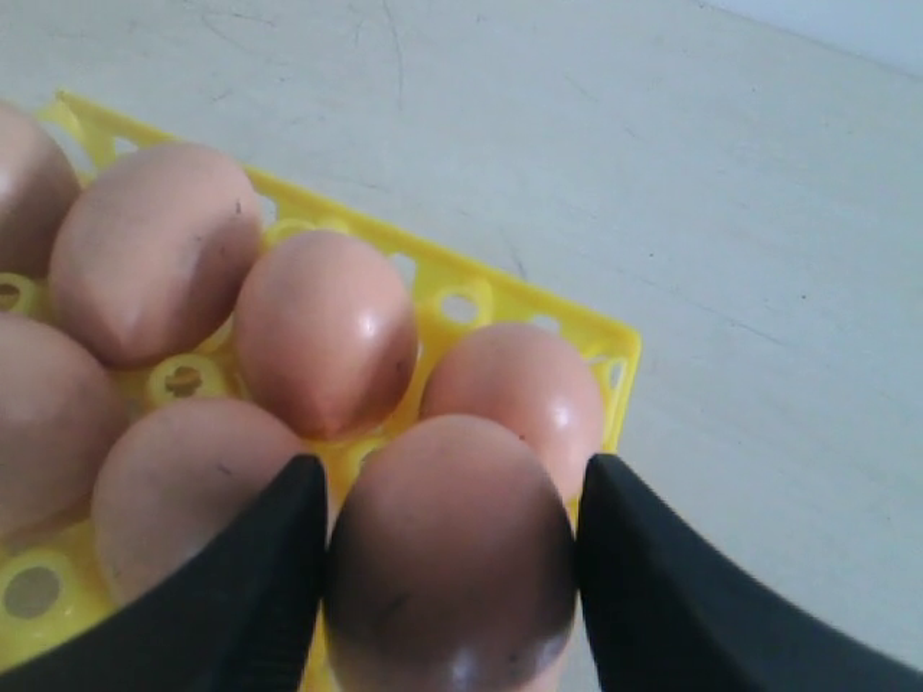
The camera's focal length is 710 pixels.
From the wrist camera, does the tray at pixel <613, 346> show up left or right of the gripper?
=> right
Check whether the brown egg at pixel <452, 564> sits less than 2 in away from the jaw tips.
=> yes
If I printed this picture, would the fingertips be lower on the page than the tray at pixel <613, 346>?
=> yes
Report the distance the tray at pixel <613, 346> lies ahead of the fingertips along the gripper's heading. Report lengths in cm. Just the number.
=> 9.6
